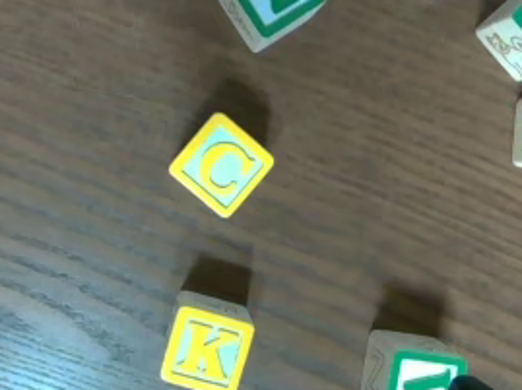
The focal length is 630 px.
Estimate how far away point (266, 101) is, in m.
0.269
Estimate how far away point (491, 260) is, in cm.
27.6
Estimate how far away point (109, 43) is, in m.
0.266
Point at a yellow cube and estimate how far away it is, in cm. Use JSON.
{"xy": [220, 167], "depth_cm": 23.9}
